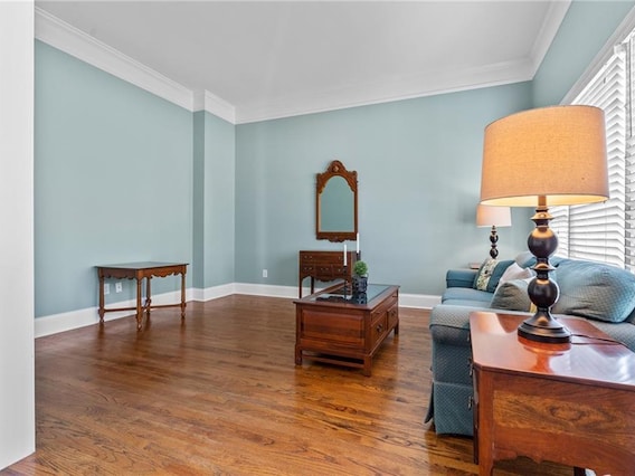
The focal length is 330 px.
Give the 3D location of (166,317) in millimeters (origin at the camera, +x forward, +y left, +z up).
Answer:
(3808, 1688, -894)

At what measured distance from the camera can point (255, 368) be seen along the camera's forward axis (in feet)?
7.82

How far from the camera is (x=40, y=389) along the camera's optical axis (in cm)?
208

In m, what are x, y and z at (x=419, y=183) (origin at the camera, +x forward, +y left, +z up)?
(4.20, -1.30, 0.69)

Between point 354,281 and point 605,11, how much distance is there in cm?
229

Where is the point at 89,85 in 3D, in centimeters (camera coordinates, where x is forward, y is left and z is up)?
(349, 231, 155)

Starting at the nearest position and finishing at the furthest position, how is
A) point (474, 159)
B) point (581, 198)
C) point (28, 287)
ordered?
point (581, 198) < point (28, 287) < point (474, 159)

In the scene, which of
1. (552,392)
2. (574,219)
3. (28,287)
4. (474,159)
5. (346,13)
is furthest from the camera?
(474,159)

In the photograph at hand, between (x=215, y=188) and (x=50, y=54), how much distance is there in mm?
2220

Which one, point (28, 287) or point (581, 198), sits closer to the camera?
point (581, 198)

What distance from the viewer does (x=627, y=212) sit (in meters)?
1.65

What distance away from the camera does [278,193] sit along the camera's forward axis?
5.03 metres

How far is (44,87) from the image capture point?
3.08 meters

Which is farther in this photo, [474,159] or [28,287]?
[474,159]

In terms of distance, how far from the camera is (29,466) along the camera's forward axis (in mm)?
1409

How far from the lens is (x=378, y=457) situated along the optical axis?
1409mm

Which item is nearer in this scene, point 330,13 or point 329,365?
point 329,365

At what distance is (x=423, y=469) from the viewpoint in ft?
4.38

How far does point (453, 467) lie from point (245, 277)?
426cm

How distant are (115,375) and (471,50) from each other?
4.35 meters

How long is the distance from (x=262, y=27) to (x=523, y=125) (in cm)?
296

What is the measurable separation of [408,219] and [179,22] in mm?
3228

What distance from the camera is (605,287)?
1329 mm
